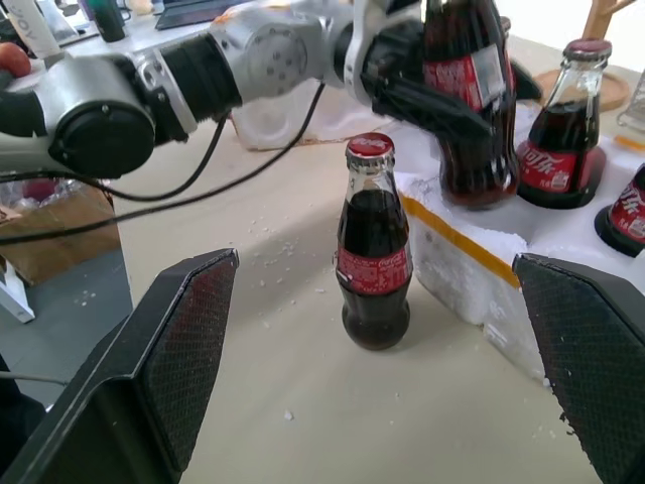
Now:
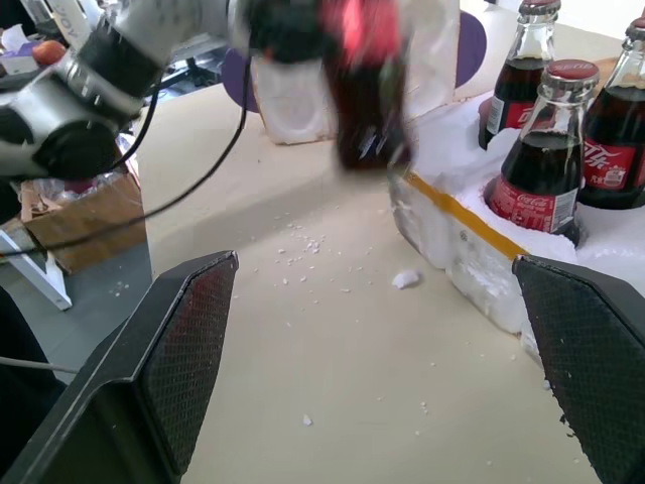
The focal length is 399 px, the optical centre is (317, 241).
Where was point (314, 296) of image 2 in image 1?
[291, 298]
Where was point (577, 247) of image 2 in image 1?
[530, 244]
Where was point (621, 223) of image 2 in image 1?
[566, 221]
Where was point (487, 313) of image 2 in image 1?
[452, 307]
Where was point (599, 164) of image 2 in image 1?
[546, 170]
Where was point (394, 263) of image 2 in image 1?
hidden
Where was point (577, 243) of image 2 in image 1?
[530, 241]
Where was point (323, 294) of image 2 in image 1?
[299, 295]
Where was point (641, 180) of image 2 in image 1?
[583, 183]
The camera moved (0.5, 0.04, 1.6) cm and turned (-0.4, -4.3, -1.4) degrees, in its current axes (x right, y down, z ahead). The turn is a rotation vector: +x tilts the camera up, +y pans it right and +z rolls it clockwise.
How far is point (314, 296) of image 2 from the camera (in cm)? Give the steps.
In image 1: (291, 298)
Lens distortion: small
Without the rotation = (291, 298) rotated by (0.4, 4.3, 1.4) degrees = (320, 295)
Disparity in x = 320 − 314 = 6 px, too small to triangulate
Depth ≈ 36.3 cm
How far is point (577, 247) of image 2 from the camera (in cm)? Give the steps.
In image 1: (530, 244)
Lens distortion: small
Without the rotation = (530, 244) rotated by (0.4, 4.3, 1.4) degrees = (570, 247)
Disparity in x = 570 − 577 = -7 px, too small to triangulate
Depth ≈ 26.5 cm
